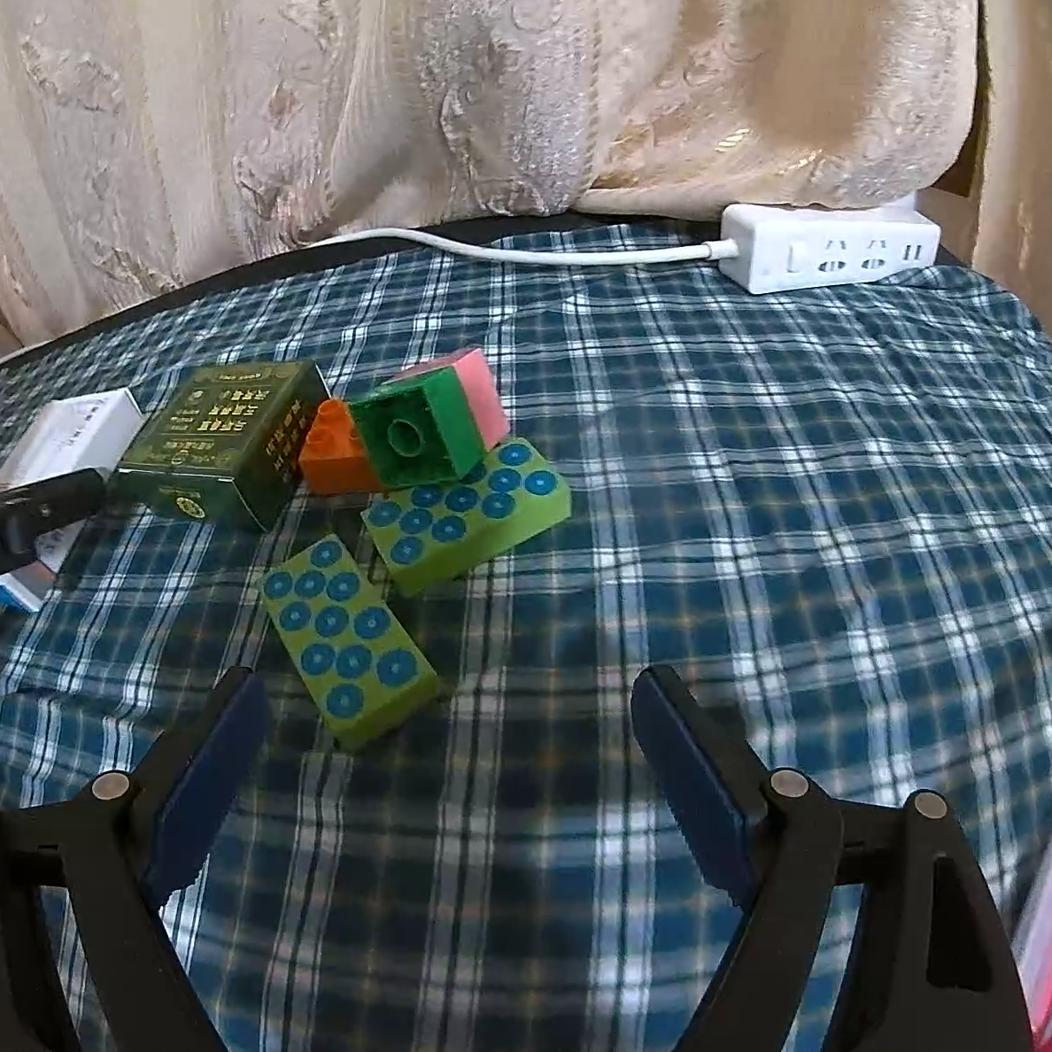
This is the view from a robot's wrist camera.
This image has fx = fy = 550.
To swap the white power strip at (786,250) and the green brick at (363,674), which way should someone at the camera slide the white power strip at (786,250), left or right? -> Left.
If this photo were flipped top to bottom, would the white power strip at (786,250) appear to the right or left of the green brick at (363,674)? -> Right.
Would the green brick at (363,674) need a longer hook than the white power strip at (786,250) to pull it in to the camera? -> No.
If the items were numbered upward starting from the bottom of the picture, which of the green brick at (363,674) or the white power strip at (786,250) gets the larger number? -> The white power strip.
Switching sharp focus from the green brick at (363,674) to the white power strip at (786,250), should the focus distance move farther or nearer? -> Farther.
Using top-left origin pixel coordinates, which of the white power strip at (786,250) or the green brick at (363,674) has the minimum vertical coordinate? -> The white power strip.
